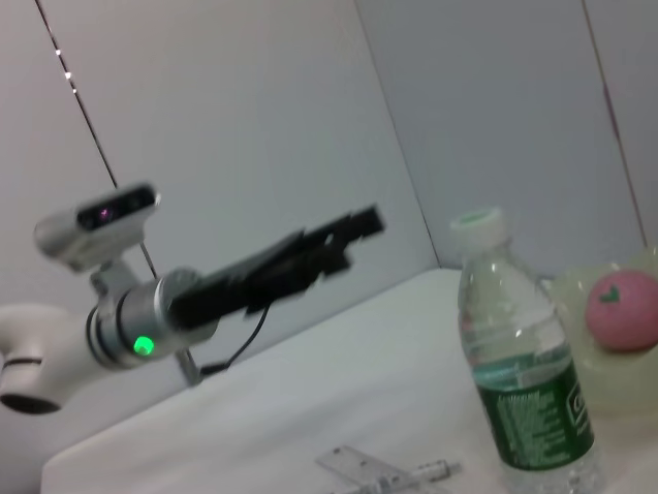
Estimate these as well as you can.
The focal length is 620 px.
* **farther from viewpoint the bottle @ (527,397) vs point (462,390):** point (462,390)
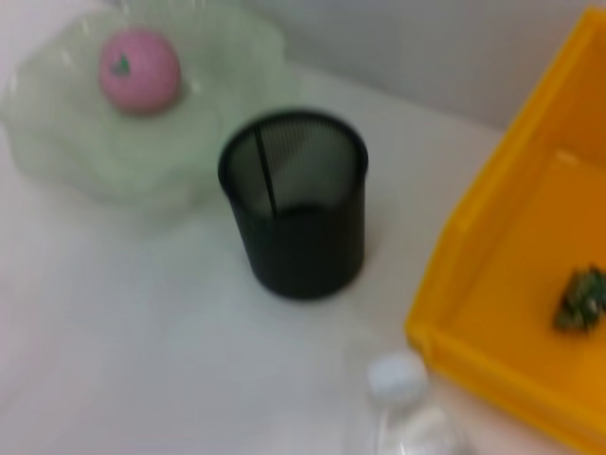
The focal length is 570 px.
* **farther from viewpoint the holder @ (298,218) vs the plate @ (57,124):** the plate
